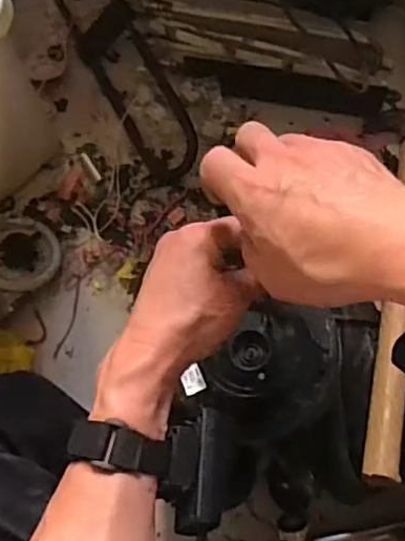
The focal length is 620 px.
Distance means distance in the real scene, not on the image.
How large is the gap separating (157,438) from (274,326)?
0.725 ft

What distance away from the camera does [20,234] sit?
0.794m

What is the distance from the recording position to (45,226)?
810mm

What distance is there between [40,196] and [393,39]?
1.682ft

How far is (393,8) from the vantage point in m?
0.819

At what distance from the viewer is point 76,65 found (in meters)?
0.863

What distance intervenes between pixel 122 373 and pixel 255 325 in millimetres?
222

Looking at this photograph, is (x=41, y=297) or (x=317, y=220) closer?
(x=317, y=220)

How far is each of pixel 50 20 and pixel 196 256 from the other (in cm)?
62.1

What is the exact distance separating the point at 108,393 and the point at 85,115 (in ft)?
1.880

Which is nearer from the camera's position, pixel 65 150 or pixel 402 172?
pixel 402 172

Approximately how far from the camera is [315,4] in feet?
2.528

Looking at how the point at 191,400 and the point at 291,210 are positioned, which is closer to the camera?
the point at 291,210

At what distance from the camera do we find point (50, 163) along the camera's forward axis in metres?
0.840

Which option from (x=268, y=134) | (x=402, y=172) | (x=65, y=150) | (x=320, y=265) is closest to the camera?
(x=320, y=265)

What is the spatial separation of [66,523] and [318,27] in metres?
0.655

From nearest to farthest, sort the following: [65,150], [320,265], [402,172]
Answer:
[320,265], [402,172], [65,150]

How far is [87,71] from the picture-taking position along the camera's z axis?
0.863m

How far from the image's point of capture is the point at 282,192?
1.057ft

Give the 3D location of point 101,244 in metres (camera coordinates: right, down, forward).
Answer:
(-0.131, -0.034, 0.808)

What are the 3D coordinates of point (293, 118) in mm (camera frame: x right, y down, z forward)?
(120, -201, 827)

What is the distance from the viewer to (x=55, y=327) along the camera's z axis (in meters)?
0.789

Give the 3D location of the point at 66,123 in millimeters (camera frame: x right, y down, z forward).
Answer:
(-186, -201, 857)
